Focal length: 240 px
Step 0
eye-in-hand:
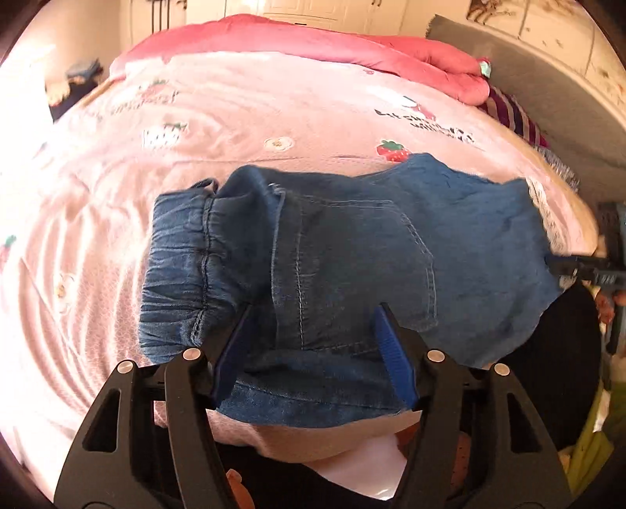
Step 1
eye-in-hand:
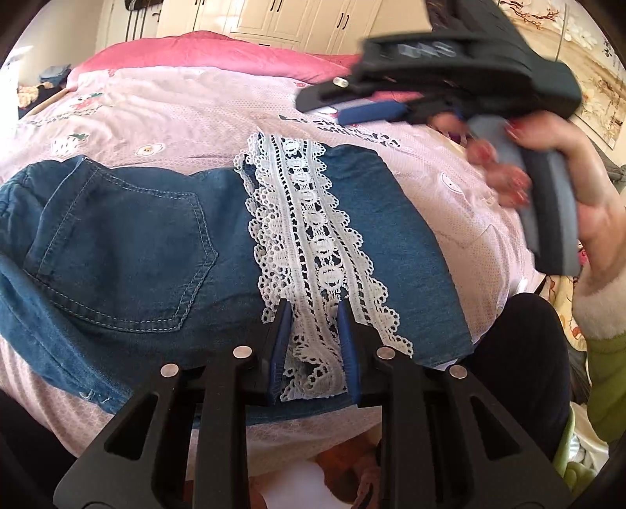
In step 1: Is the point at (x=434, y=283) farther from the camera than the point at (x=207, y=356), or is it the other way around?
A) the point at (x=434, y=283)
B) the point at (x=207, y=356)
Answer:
A) the point at (x=434, y=283)
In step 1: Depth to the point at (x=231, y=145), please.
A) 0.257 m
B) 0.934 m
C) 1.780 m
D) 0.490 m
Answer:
A) 0.257 m
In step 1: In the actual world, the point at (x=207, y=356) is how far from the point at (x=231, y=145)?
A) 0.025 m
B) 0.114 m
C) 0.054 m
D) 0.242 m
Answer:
D) 0.242 m
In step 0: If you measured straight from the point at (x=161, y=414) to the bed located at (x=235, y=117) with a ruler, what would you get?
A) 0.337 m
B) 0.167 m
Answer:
A) 0.337 m
